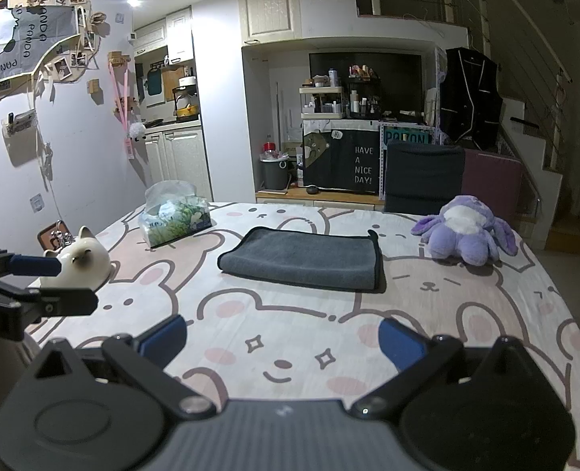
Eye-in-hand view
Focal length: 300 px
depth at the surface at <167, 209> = 27 in
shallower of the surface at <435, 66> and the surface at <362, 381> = the surface at <362, 381>
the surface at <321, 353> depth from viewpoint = 15 in
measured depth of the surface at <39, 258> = 8 in
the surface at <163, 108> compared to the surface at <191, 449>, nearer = the surface at <191, 449>
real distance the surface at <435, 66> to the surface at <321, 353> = 84 in
